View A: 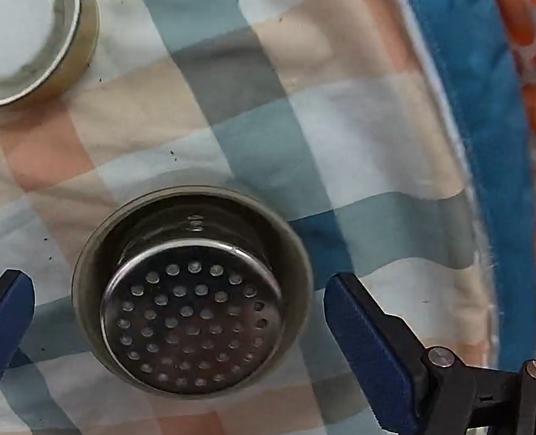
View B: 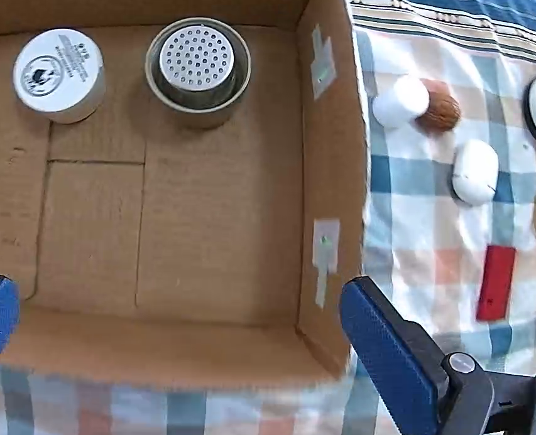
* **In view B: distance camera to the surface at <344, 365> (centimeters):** 18.5
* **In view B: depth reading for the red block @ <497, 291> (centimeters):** 31.5
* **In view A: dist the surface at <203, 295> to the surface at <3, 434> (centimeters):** 22.0
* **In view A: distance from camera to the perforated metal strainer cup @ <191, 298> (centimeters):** 13.3
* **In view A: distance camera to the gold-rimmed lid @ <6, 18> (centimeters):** 13.5
